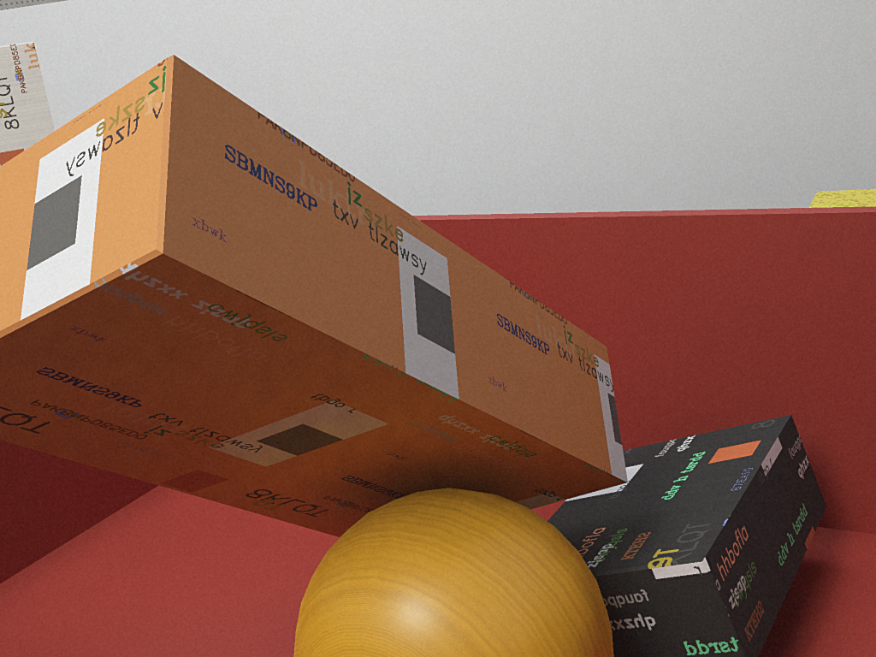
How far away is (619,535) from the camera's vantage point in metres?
0.32

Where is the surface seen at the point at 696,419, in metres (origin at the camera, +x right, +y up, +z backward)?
(0.097, -0.034, -0.403)

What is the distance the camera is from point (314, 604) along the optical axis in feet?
0.87

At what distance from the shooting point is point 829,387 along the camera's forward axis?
374mm

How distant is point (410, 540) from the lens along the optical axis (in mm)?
258

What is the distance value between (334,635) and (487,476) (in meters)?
0.06

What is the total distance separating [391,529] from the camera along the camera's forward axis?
263mm

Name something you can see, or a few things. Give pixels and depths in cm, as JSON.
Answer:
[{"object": "box", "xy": [273, 324], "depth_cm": 20.1}]

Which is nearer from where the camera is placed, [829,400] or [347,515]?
[347,515]

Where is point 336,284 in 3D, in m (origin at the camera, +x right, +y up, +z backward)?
(-0.020, 0.009, -0.214)

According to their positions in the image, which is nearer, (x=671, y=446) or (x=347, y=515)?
(x=347, y=515)

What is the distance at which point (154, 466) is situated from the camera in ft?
0.86

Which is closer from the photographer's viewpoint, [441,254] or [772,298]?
[441,254]

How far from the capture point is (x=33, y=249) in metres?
0.20

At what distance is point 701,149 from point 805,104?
3.73 inches

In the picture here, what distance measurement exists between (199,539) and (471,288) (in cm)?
24.0

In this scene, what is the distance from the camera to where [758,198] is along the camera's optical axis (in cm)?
95.8

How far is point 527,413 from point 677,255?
0.15 m
